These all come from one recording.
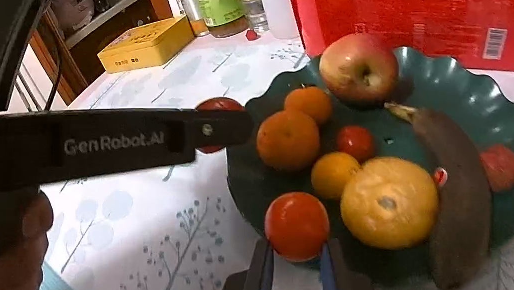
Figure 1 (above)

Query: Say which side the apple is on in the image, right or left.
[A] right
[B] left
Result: A
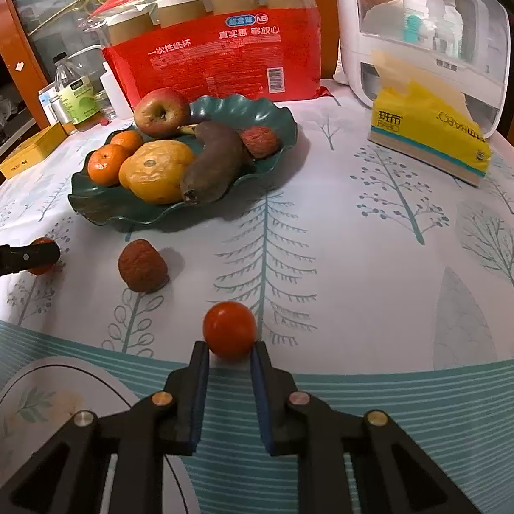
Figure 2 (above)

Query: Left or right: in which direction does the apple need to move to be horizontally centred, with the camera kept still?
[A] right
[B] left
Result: A
